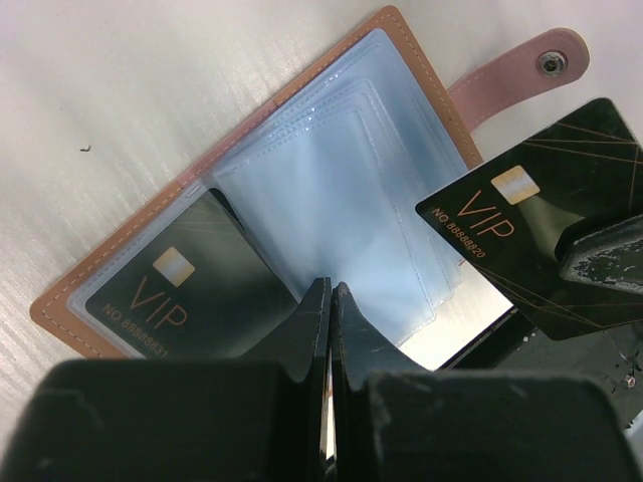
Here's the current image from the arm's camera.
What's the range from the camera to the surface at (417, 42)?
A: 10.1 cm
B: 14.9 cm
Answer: B: 14.9 cm
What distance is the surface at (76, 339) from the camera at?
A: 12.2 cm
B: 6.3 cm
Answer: A: 12.2 cm
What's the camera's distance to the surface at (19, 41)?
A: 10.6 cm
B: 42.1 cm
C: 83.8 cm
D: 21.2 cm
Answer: A: 10.6 cm
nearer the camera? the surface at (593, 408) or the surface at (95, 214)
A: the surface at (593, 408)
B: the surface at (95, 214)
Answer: A: the surface at (593, 408)
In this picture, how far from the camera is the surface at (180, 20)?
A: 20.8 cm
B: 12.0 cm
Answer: B: 12.0 cm
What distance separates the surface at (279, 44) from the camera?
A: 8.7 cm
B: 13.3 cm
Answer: B: 13.3 cm
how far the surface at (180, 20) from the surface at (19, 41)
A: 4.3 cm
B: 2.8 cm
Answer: A: 4.3 cm
